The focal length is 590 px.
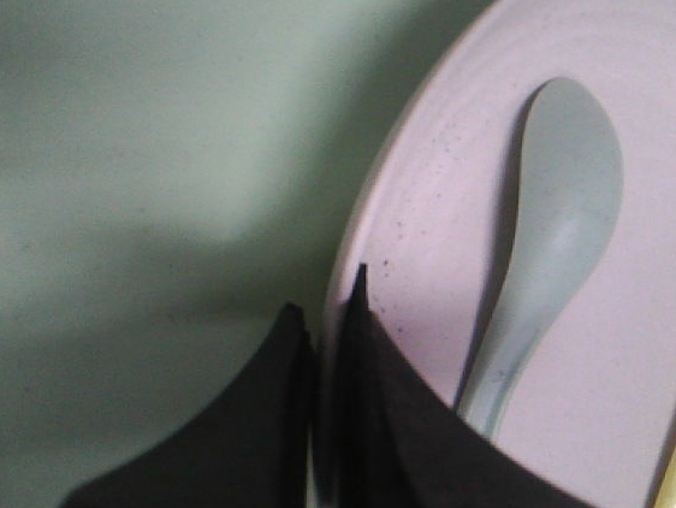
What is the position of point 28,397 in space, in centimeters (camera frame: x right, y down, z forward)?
(-6.0, 2.8, 11.7)

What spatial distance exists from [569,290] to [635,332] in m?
0.044

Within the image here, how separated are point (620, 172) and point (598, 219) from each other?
0.65 inches

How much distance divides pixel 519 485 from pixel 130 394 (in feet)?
0.288

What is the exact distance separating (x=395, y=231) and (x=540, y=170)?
49 millimetres

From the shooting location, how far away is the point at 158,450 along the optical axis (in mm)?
70

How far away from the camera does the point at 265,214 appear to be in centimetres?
14.3

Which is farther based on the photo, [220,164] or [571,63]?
[571,63]

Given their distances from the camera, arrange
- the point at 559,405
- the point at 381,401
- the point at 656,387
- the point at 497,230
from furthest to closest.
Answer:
the point at 656,387, the point at 559,405, the point at 497,230, the point at 381,401

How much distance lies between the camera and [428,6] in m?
0.169

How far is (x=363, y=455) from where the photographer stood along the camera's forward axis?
0.083 meters

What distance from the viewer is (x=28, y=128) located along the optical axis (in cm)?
11.6

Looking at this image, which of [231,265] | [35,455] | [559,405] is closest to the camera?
[35,455]

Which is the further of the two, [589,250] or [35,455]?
[589,250]

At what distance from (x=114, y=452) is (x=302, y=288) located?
54 millimetres

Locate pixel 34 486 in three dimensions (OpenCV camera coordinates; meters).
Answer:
(-0.059, 0.045, 0.118)

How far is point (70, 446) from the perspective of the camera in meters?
0.121

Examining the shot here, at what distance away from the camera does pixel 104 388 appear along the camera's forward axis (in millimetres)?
125

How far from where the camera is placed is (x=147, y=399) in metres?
0.129

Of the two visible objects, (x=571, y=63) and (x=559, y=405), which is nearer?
(x=571, y=63)

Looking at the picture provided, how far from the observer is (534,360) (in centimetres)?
18.2

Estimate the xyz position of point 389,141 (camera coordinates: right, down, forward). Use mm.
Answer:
(11, -24, 127)

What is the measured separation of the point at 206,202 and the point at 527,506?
9.6cm
